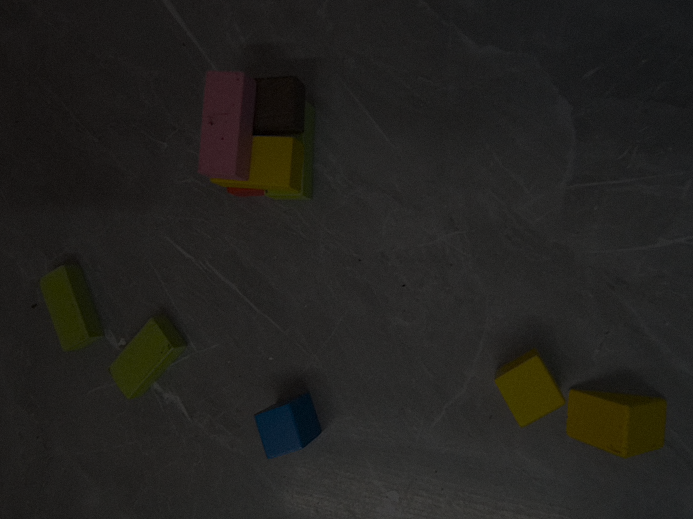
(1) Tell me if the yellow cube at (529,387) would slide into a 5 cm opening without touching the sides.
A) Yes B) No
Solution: A) Yes
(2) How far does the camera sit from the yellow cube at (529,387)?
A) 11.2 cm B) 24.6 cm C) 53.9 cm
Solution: B) 24.6 cm
